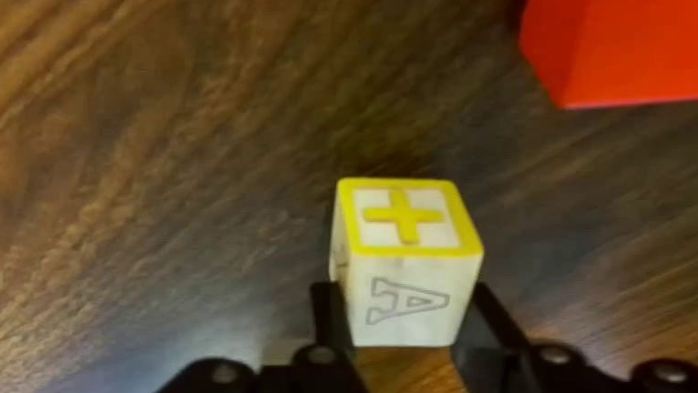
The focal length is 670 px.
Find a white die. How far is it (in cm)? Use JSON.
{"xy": [405, 243], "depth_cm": 14.6}
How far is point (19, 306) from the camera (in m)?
0.199
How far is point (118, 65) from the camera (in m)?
0.148
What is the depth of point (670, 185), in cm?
17.8
